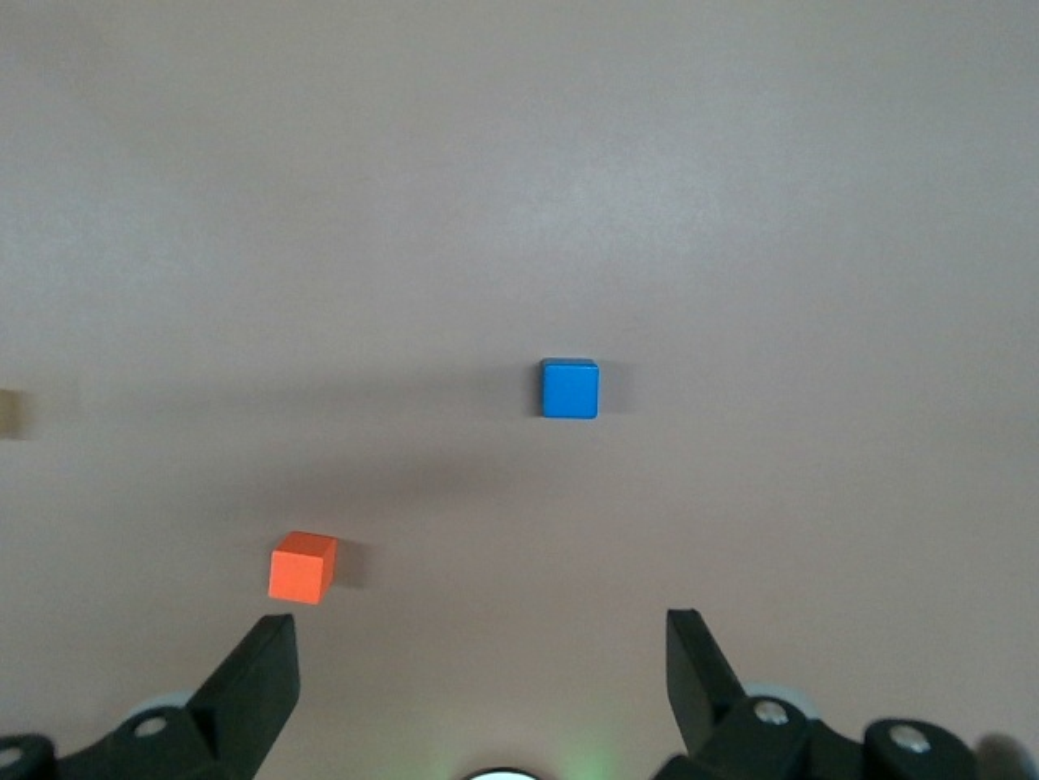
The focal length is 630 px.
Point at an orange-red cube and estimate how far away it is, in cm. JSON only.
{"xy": [304, 556], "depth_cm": 60.2}
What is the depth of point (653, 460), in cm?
63.3
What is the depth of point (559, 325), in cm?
60.9
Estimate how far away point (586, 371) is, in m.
0.566
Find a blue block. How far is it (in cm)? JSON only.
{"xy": [569, 381], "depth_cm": 56.9}
